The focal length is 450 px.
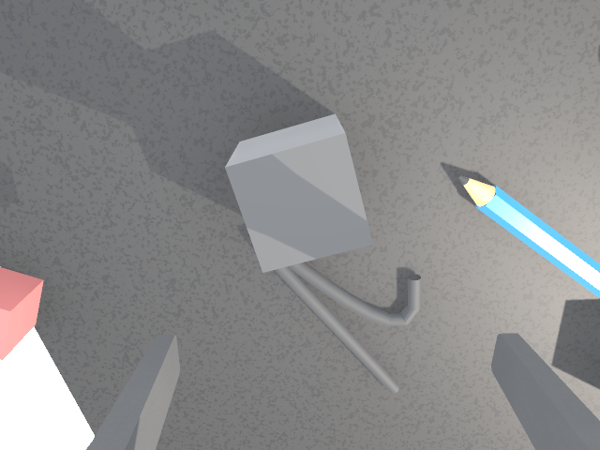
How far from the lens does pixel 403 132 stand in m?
0.161

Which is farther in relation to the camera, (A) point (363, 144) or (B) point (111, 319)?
(B) point (111, 319)

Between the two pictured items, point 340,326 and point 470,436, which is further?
point 470,436

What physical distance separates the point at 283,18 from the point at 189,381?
6.10 inches

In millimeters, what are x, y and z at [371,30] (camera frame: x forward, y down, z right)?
(148, -64, 24)

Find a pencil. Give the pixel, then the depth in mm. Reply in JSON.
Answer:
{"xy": [534, 232], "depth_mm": 165}

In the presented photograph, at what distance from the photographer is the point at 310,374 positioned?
20.1 centimetres

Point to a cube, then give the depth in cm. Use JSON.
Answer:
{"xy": [299, 193], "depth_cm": 13.2}

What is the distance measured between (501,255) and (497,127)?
52mm

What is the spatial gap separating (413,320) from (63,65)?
0.537ft

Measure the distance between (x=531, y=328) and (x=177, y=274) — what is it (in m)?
0.151

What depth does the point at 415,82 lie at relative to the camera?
15.4 centimetres

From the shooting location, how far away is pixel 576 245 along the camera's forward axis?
178 mm

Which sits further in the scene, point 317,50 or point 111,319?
point 111,319

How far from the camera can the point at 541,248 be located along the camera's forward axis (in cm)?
16.9

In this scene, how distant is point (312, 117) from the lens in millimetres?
158

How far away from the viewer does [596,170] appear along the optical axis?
166 mm

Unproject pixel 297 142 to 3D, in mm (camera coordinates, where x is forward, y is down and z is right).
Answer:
(132, -24, -1)

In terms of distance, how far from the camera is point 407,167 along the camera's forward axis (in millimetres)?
165
